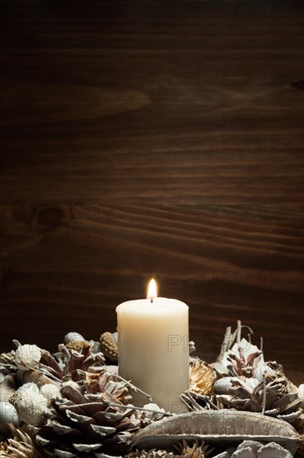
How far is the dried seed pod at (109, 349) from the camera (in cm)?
104.3
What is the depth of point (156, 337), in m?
0.953
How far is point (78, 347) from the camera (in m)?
1.022
